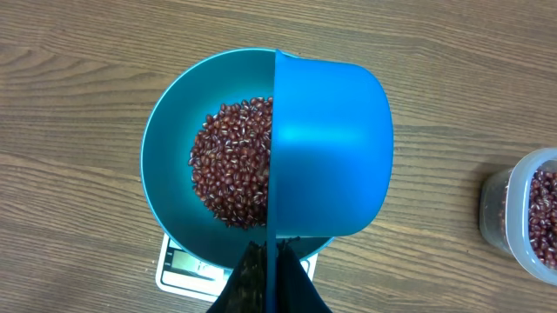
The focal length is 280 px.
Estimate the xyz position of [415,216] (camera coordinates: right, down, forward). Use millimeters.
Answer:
(151, 66, 305)

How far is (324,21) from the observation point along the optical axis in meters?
0.333

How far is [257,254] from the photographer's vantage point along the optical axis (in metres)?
0.081

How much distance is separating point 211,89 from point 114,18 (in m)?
0.188

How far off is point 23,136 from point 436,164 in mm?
459

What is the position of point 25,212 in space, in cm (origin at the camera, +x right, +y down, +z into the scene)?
(-26.8, 6.2, 29.9)

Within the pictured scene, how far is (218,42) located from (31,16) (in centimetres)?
22.2

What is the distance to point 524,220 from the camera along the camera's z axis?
23.2cm

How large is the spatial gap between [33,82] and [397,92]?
416 mm

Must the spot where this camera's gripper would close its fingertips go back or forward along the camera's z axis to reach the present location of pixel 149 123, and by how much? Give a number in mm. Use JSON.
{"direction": "forward", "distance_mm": 114}

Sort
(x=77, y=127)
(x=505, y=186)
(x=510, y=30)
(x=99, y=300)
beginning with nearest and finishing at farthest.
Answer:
(x=505, y=186) < (x=99, y=300) < (x=77, y=127) < (x=510, y=30)

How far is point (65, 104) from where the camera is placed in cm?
31.5

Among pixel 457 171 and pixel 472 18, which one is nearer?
pixel 457 171

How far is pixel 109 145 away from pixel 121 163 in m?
0.024

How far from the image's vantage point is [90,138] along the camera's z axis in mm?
311

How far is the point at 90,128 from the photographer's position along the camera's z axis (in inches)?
12.29

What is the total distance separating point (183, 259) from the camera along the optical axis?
0.913 ft

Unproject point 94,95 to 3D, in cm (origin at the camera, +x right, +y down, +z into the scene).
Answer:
(-20.6, -6.8, 31.7)

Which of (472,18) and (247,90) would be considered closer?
(247,90)

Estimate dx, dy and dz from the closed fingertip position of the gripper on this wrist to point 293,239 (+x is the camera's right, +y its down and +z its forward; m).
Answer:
(0.014, 0.032, 0.127)

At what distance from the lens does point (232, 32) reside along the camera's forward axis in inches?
12.98

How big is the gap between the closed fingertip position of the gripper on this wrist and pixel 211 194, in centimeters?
16.8

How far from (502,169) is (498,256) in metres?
0.094

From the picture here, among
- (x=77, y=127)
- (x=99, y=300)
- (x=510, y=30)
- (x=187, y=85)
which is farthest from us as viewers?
(x=510, y=30)

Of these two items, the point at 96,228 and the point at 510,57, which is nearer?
the point at 96,228

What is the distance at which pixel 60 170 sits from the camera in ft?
1.002

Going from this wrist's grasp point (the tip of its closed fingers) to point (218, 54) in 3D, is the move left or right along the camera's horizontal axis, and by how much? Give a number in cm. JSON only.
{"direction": "left", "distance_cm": 4.4}
